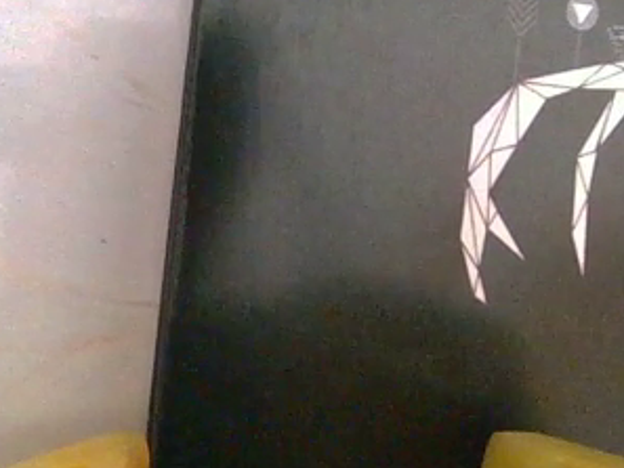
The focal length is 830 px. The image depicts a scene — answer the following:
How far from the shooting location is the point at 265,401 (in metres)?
0.085

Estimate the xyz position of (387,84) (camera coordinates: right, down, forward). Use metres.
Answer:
(0.008, -0.015, 0.082)

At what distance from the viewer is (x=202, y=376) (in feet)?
0.275

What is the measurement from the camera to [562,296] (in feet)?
0.293

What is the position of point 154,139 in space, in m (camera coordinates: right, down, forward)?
(-0.017, -0.010, 0.090)

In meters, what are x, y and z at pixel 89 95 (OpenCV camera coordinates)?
(-0.024, -0.015, 0.088)

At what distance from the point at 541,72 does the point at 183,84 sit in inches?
1.48

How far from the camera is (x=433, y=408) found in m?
0.089

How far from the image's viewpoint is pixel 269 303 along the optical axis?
84mm

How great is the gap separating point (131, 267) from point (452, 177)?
1.43 inches

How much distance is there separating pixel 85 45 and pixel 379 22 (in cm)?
3.2

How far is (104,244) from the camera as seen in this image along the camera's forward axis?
0.298ft

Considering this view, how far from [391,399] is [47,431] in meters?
0.038

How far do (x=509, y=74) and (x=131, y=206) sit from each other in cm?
4.3

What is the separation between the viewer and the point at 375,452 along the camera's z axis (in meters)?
0.089

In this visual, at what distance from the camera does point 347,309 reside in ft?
0.279

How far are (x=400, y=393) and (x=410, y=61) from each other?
0.034 meters

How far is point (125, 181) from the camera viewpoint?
0.296 ft
